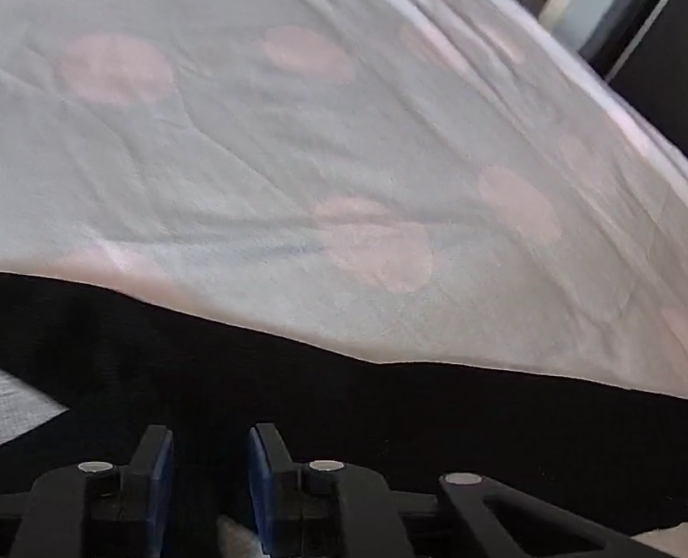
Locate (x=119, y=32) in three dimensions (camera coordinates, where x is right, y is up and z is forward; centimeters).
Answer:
(-14.3, 16.6, 37.6)

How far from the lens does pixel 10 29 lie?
0.338 m

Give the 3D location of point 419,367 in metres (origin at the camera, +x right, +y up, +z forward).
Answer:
(0.037, -0.043, 0.306)

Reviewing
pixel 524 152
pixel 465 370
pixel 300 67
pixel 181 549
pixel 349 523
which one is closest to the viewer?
pixel 349 523

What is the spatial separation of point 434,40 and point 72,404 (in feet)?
1.545

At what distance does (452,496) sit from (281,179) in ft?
0.896

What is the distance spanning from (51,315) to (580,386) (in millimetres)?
291

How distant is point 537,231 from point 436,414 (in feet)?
0.630

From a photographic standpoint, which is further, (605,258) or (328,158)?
(605,258)

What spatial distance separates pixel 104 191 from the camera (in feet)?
0.953

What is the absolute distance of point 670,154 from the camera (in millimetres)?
678

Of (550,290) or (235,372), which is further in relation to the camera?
(550,290)

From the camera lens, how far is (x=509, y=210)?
429 millimetres

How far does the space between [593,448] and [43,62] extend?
1.285ft

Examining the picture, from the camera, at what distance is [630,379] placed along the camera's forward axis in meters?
0.386

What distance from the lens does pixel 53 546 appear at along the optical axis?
0.070 m

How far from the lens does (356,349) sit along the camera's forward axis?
0.299 metres

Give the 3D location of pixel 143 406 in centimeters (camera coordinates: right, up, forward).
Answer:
(-7.4, -4.8, 22.4)

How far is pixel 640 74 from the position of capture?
1586 millimetres

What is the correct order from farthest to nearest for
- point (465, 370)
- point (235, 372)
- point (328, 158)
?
1. point (328, 158)
2. point (465, 370)
3. point (235, 372)

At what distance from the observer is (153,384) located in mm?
233

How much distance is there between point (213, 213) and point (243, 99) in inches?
4.09
